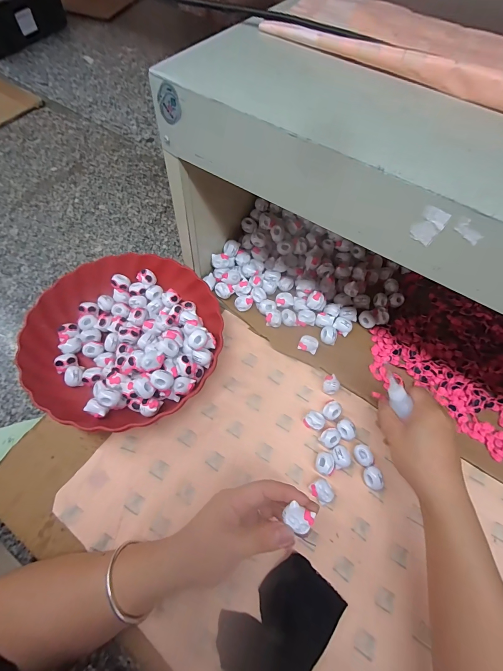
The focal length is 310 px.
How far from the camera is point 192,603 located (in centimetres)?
30.5

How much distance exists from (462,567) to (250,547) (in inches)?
6.77

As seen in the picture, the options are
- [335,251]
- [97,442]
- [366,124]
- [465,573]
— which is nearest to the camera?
[366,124]

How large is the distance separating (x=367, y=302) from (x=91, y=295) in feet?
1.308

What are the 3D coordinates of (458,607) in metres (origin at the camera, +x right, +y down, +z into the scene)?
(0.165, 0.216, 0.244)

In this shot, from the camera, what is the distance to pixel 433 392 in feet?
1.328

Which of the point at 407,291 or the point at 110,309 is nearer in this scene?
the point at 110,309

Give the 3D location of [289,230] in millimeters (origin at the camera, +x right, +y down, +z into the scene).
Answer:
(58, -161, 472)

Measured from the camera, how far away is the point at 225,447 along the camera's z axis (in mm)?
374

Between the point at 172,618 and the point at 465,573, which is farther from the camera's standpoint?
the point at 172,618

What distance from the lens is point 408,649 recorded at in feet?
0.967

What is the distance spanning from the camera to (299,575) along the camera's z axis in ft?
1.040

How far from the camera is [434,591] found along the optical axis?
267 millimetres

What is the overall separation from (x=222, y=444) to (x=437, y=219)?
314 mm

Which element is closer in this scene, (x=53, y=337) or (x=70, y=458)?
(x=70, y=458)

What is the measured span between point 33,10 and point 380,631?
136.1cm

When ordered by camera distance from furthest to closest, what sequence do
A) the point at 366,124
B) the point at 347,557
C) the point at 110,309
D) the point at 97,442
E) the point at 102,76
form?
1. the point at 102,76
2. the point at 110,309
3. the point at 97,442
4. the point at 347,557
5. the point at 366,124

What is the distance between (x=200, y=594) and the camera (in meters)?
0.309

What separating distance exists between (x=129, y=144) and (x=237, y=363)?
53.5 centimetres

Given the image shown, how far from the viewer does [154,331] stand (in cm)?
40.0

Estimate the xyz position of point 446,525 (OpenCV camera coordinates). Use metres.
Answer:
(0.167, 0.162, 0.263)

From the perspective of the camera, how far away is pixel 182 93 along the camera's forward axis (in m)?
0.236

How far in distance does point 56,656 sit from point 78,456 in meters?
0.167
